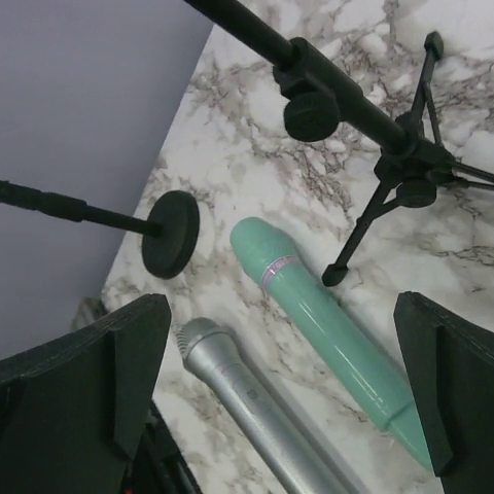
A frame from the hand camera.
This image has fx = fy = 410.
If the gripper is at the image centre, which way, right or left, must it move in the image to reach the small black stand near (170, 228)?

Left

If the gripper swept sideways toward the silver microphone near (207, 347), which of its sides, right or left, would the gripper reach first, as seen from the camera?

Right

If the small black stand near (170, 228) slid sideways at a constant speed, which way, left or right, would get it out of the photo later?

Right

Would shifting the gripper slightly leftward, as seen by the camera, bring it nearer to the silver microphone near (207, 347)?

Yes

